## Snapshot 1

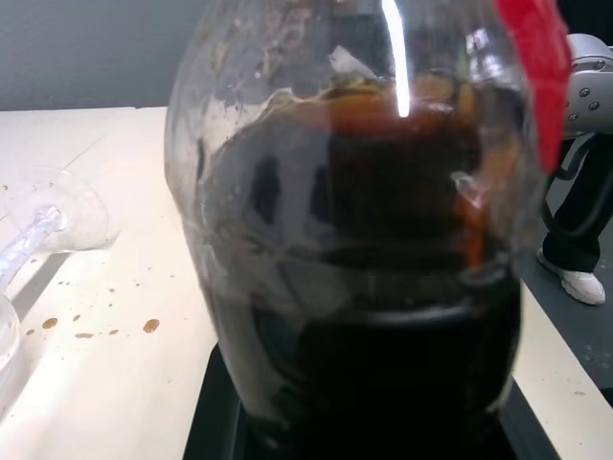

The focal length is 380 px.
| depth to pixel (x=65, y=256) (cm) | 28.9 |
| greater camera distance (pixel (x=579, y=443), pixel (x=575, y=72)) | pixel (x=575, y=72) |
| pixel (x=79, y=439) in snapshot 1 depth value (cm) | 17.4 |
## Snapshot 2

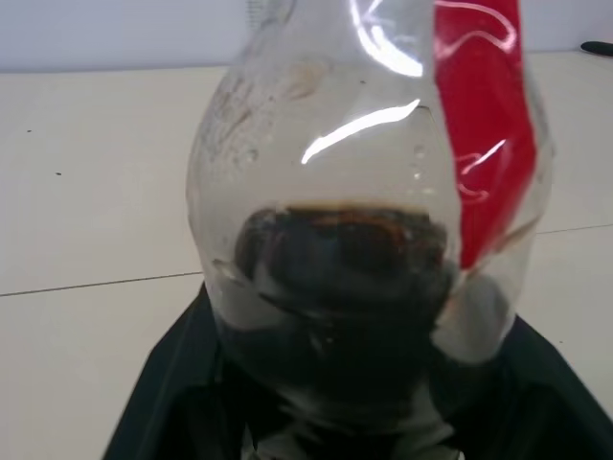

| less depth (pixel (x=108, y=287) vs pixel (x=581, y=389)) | pixel (x=581, y=389) |
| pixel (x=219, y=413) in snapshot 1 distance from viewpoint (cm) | 6.6 |
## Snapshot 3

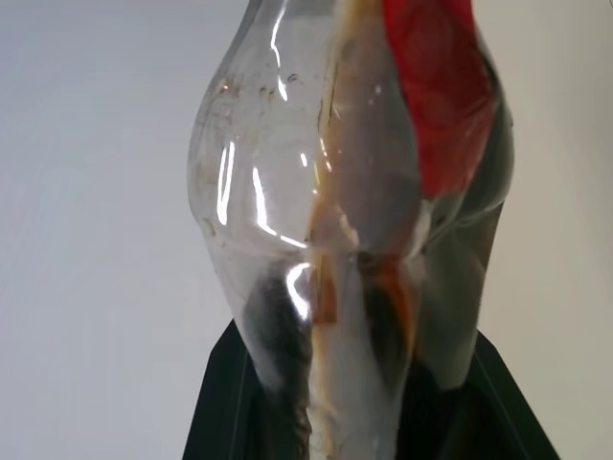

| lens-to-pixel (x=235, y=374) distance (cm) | 6.5 |
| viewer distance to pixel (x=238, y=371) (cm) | 6.5 |
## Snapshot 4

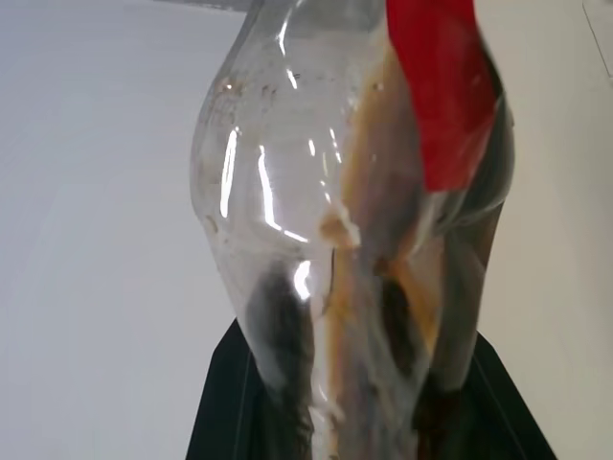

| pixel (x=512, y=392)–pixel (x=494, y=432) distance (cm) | 0.9 |
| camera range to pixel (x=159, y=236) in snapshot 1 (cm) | 30.6 |
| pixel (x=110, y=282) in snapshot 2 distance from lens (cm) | 20.4 |
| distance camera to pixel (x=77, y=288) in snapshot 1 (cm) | 26.0 |
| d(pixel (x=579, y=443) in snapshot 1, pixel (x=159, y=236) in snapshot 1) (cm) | 29.8 |
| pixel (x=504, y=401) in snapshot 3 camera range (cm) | 6.4 |
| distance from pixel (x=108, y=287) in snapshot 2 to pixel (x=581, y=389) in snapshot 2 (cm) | 20.5 |
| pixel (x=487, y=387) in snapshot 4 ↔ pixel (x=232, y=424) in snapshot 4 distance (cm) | 4.5 |
